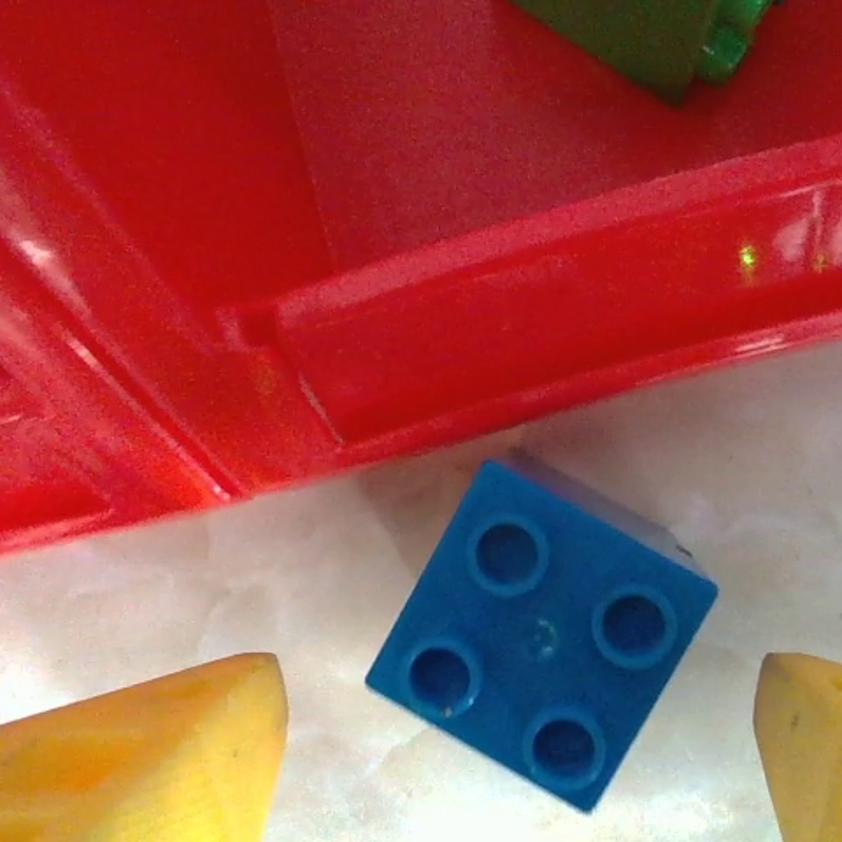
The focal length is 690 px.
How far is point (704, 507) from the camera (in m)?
0.117
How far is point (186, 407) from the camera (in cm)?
7.6
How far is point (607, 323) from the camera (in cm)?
8.1
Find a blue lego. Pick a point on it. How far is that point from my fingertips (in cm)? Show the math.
Where the fingertips would meet: at (522, 689), depth ≈ 9.3 cm
Blue lego: at (542, 632), depth ≈ 7.9 cm
Ahead = object depth - fingertip depth = 7.9 - 9.3 = -1.4 cm
Right of the fingertips ≈ 0.2 cm
Down from the fingertips ≈ -1.2 cm
Straight-line distance = √(ahead² + right² + down²) = √((-1.4)² + 0.2² + (-1.2)²) = 1.9 cm
